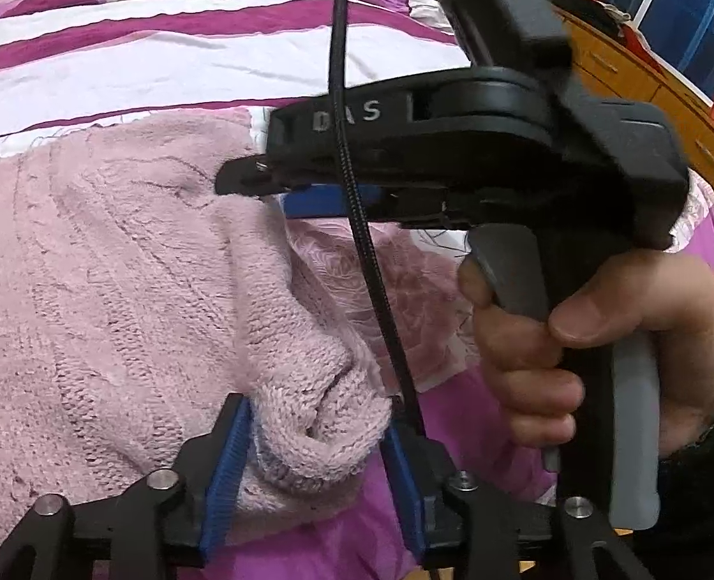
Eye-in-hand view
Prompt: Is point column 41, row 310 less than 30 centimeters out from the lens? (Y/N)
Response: Y

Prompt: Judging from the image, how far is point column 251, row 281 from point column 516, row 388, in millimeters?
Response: I get 95 millimeters.

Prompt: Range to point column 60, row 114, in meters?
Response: 0.20 meters or so.

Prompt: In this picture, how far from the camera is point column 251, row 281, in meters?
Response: Around 0.13 meters.

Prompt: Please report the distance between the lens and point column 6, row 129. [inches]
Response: The depth is 7 inches.

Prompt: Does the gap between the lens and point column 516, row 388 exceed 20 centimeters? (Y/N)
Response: N

